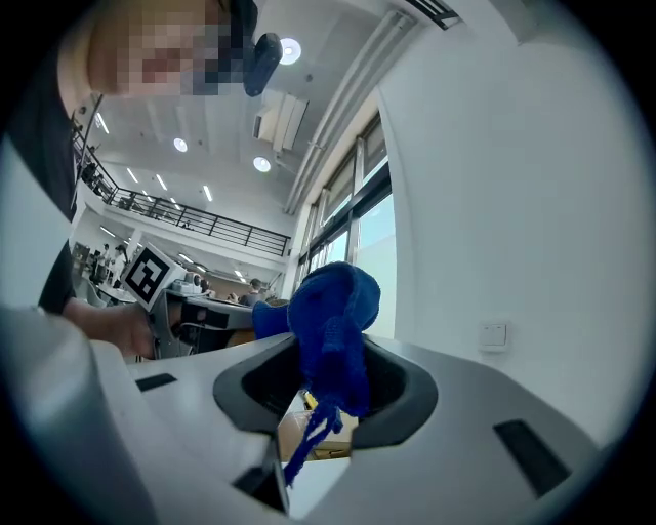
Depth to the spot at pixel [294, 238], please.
4.26 m

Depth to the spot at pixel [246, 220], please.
4.77 m

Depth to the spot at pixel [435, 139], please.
0.59 m

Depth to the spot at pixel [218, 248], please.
4.14 m

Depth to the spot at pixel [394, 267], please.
1.15 m

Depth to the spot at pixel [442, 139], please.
0.55 m

